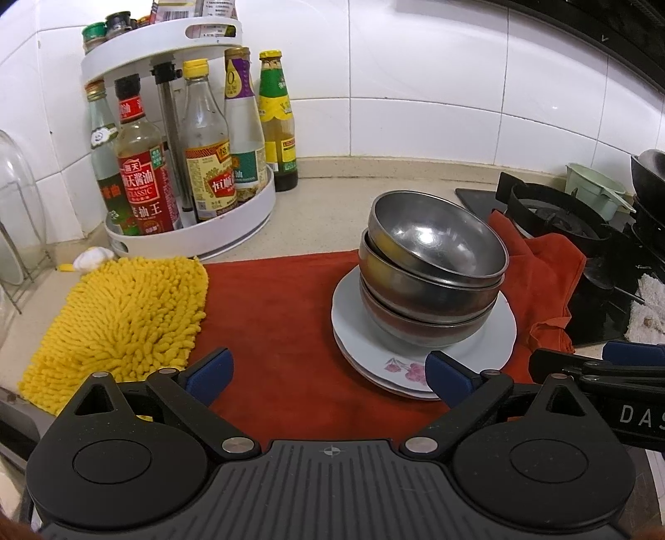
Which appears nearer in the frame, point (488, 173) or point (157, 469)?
point (157, 469)

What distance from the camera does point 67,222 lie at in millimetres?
376

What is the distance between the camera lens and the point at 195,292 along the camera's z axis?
0.332 metres

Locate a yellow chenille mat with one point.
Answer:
[121, 320]

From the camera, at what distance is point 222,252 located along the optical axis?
407mm

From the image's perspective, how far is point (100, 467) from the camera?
0.136 feet

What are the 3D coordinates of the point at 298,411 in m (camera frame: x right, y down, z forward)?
(-0.026, 0.103, 0.231)

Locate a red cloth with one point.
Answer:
(274, 316)

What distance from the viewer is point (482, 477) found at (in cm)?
4.5

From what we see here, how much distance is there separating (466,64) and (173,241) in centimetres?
60.5

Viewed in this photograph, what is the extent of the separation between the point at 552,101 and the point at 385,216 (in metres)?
0.623

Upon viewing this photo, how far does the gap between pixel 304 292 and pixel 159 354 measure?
0.551 feet

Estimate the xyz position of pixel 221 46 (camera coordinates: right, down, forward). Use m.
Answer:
(-0.138, -0.294, 0.290)

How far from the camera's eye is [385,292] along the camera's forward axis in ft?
0.677

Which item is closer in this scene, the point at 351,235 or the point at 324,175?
the point at 351,235

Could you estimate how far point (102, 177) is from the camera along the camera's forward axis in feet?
1.038

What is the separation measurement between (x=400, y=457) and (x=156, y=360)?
0.272m

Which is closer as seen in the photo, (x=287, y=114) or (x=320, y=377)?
(x=320, y=377)

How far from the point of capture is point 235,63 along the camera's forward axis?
0.316m
